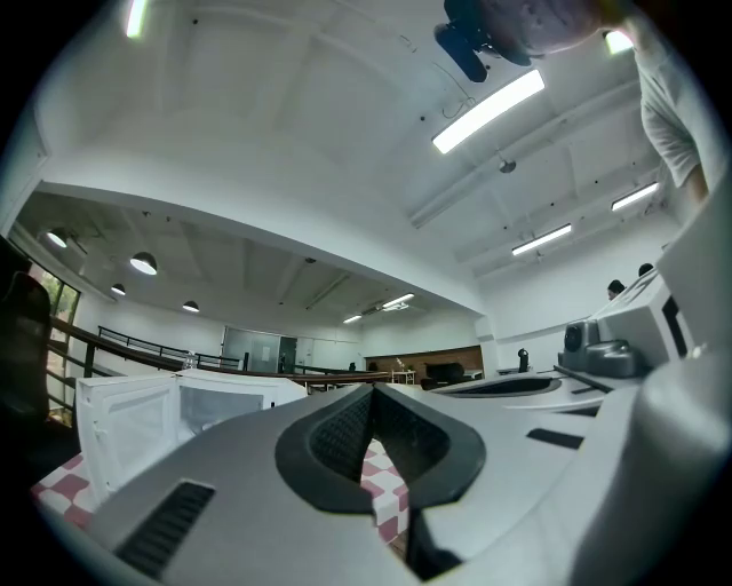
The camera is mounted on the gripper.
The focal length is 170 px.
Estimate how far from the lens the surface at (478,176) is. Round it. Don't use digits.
one hundred ninety-seven centimetres
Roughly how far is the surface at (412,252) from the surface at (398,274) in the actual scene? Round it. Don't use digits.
sixty-two centimetres
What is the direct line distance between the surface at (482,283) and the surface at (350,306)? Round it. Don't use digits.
four hundred twenty-three centimetres
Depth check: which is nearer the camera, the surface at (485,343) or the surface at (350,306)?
the surface at (485,343)
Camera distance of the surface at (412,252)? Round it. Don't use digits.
two hundred sixty-three centimetres
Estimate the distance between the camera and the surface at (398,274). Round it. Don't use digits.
two hundred twenty-six centimetres
